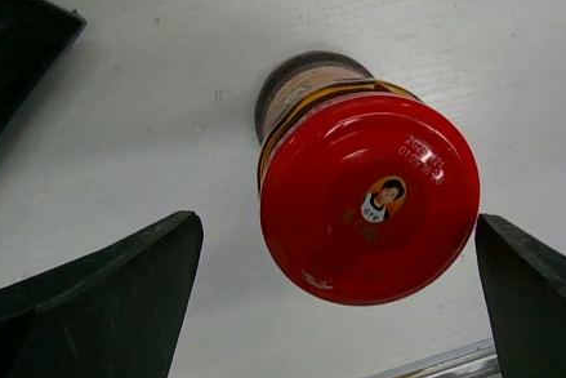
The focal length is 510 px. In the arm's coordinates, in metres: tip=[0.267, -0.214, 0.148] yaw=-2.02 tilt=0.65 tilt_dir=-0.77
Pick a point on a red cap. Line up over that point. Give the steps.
Red cap: at (370, 196)
Spot straight below the gripper: (335, 224)
Gap right in the image: about 0.009 m
Gap up in the image: about 0.010 m
Image right, in the arm's axes = (cos(yaw), sin(yaw)) = (cos(-2.02), sin(-2.02)) = (-0.434, -0.901)
Image up, in the arm's axes = (-sin(yaw), cos(yaw)) = (0.901, -0.434)
Move = gap right * image right + gap up * image up = 0.009 * (-0.434, -0.901) + 0.010 * (0.901, -0.434) = (0.005, -0.012) m
Goal = tip + move = (0.267, -0.214) + (0.005, -0.012) = (0.272, -0.226) m
Distance to move = sqrt(0.005^2 + (-0.012)^2) = 0.013 m
Lined up before the move (within 0.02 m)? 0.013 < 0.02, so yes
